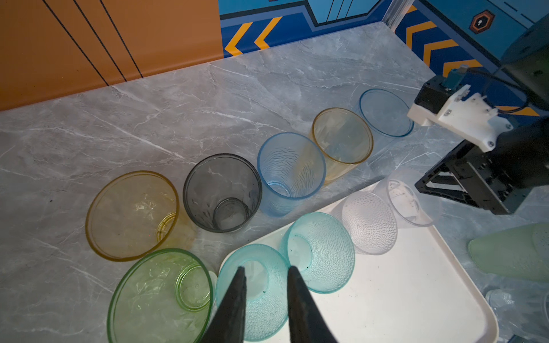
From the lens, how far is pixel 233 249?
0.311 m

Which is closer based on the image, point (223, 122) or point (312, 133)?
point (312, 133)

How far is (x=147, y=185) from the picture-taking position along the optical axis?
21.8cm

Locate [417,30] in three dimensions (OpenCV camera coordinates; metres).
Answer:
(0.473, -0.407, 0.607)

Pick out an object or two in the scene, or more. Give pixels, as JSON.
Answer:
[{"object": "teal glass", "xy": [264, 306]}]

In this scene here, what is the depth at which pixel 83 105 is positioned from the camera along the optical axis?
0.388 m

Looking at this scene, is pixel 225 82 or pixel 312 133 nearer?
pixel 312 133

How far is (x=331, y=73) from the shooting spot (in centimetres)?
50.6

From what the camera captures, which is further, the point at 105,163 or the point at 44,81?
the point at 44,81

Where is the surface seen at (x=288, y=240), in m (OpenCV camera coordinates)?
(0.023, 0.076, 0.215)

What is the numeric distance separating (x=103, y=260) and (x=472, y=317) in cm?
58.2

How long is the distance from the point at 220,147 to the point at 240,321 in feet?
1.112

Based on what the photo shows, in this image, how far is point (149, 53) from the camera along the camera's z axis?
0.424 m

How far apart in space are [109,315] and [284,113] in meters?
0.396

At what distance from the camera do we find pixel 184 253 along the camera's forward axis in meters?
0.179

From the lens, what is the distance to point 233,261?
201mm

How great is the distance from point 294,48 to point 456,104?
418 mm

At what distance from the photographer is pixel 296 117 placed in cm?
43.5
